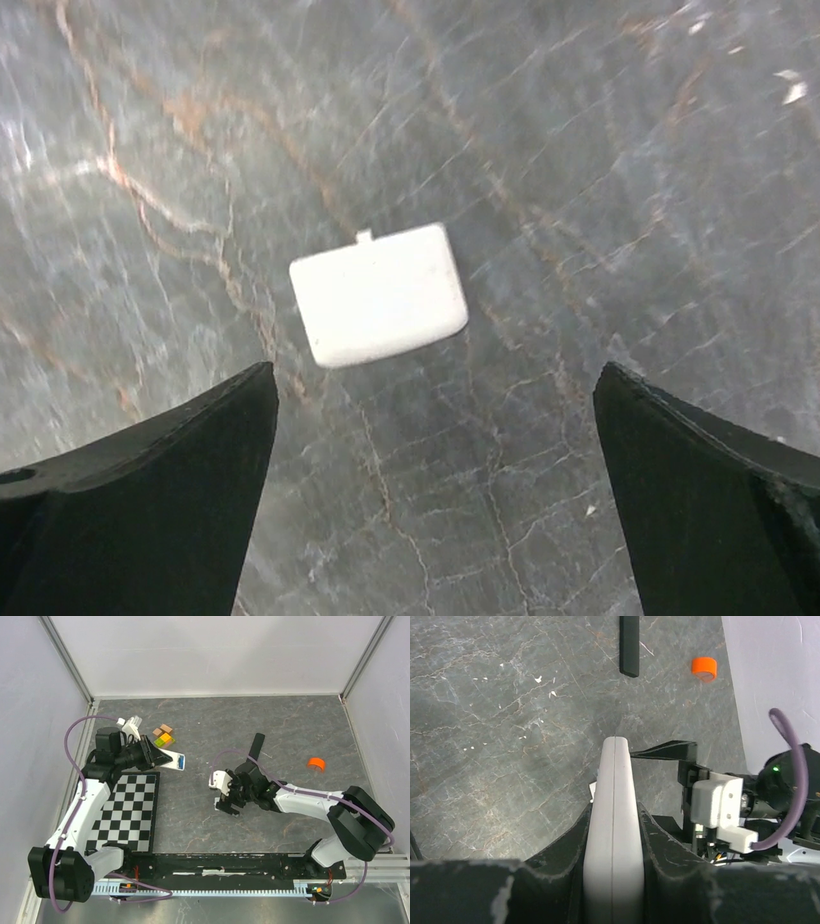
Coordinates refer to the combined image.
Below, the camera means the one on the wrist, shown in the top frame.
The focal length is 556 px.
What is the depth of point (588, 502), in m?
0.19
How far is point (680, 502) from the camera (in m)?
0.10
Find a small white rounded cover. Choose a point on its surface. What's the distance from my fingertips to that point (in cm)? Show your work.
Where the fingertips would meet: at (435, 372), depth ≈ 15.0 cm
Small white rounded cover: at (378, 308), depth ≈ 16.8 cm
Ahead = object depth - fingertip depth = 16.8 - 15.0 = 1.8 cm
Right of the fingertips ≈ -1.8 cm
Down from the fingertips ≈ -1.7 cm
Total distance = √(ahead² + right² + down²) = √(1.8² + (-1.8)² + (-1.7)²) = 3.1 cm
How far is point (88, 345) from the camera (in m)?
0.16
